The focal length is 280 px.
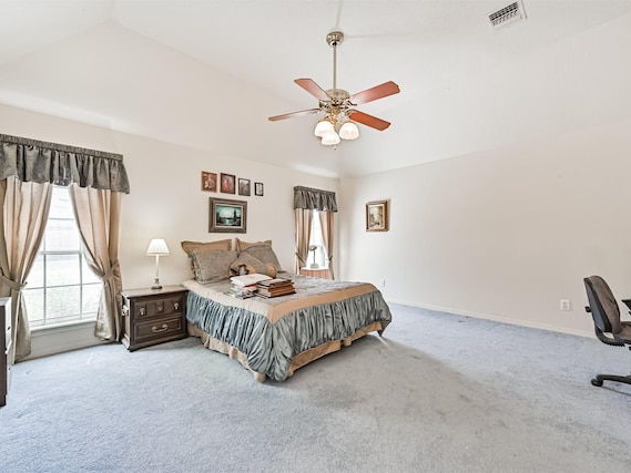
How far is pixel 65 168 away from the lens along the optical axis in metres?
2.93

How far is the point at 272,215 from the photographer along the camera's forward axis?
16.4 feet

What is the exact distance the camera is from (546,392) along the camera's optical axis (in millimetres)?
2286

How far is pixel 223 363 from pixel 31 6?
122 inches

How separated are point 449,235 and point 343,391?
3388mm

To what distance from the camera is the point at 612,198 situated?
3418 mm

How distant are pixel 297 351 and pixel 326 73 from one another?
3009mm

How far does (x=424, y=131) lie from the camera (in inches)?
174

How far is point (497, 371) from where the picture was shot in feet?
8.67

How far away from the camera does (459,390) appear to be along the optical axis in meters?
2.31

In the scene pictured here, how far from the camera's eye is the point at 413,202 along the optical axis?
516 cm

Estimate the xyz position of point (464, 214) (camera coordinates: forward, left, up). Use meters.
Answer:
(4.57, -2.36, 0.35)

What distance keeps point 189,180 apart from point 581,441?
14.9 feet

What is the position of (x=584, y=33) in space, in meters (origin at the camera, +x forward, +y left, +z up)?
(2.77, -2.56, 1.93)

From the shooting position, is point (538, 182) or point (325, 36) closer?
point (325, 36)

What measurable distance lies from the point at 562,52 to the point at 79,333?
5947 millimetres

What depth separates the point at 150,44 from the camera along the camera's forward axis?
105 inches

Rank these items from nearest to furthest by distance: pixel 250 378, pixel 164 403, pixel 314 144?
pixel 164 403, pixel 250 378, pixel 314 144

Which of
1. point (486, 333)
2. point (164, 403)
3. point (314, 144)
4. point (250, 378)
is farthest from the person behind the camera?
point (314, 144)

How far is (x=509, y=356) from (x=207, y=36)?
4.33 metres

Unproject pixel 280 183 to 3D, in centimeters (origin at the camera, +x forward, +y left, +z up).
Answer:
(512, 65, 96)

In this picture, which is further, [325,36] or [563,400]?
[325,36]
